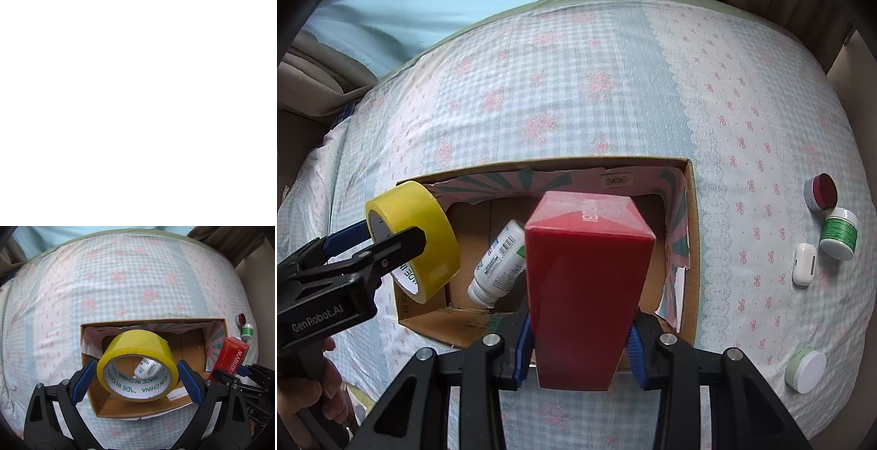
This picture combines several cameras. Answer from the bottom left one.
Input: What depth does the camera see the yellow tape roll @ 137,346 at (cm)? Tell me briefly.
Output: Maybe 9.8 cm.
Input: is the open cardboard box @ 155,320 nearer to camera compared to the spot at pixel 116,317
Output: Yes
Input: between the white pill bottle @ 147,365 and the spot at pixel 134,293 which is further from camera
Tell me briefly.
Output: The spot at pixel 134,293 is farther.
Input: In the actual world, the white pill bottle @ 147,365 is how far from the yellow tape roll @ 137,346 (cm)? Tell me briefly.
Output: Estimated: 13.0 cm.
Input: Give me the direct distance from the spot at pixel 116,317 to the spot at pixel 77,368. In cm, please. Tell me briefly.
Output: The distance is about 17.2 cm.
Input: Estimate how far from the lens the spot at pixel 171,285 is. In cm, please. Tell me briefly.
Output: The spot at pixel 171,285 sits about 29.4 cm away.
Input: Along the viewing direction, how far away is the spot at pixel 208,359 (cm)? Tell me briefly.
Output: Depth: 25.8 cm.
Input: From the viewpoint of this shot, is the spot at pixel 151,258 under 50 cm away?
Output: Yes
